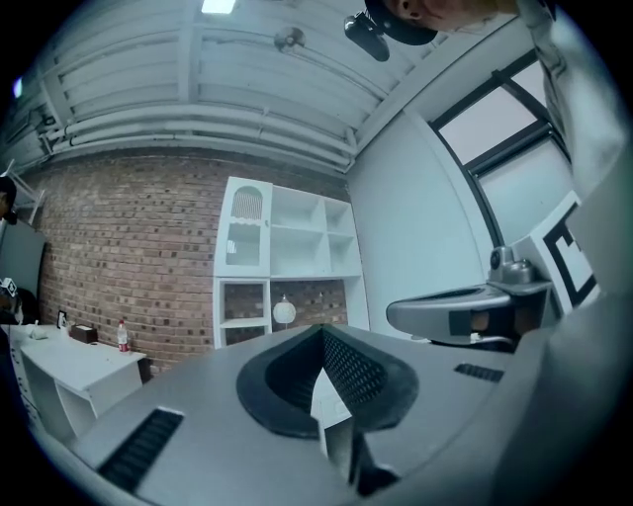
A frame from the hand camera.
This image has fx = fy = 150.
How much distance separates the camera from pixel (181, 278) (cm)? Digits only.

80.8

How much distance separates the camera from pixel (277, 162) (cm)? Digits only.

144.7

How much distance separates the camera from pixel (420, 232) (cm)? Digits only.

104.3

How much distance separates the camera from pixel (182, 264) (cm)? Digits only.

83.3

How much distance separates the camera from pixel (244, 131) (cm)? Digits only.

103.5

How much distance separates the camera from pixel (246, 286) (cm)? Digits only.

100.8

